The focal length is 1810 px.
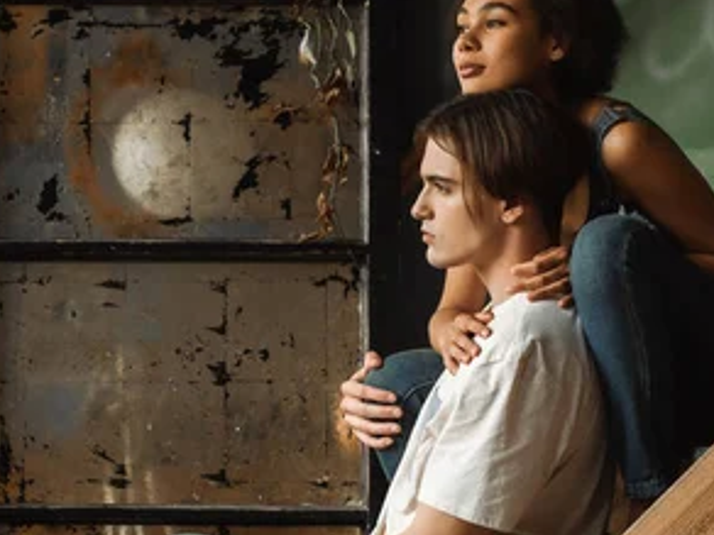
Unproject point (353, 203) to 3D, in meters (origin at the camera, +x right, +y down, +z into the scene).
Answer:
(-0.01, -0.12, 3.54)

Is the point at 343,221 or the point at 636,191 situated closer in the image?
the point at 636,191

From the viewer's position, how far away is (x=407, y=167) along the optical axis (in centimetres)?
352

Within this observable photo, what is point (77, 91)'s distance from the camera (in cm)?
355

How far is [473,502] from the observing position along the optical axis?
2153 mm

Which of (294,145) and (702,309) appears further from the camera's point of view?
(294,145)

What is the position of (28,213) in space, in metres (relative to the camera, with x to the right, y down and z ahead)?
(-0.65, -0.11, 3.53)

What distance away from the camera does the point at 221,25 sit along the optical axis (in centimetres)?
356

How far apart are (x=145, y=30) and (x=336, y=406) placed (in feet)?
2.72

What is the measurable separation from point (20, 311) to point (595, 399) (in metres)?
1.57

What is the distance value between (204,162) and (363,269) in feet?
1.24

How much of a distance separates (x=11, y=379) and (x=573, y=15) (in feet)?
4.48

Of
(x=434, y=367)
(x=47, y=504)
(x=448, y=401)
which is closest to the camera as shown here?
(x=448, y=401)

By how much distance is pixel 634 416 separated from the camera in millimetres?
2258

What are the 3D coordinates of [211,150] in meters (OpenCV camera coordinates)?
(-0.29, -0.23, 3.55)

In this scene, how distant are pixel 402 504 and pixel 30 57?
160cm

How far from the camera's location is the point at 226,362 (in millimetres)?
3518

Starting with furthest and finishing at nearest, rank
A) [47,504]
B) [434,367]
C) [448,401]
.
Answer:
[47,504] → [434,367] → [448,401]

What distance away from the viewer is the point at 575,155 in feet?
8.05

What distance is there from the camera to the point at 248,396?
3.51 m

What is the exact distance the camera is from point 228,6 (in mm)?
3561

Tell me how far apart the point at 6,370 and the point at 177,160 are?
0.53 m
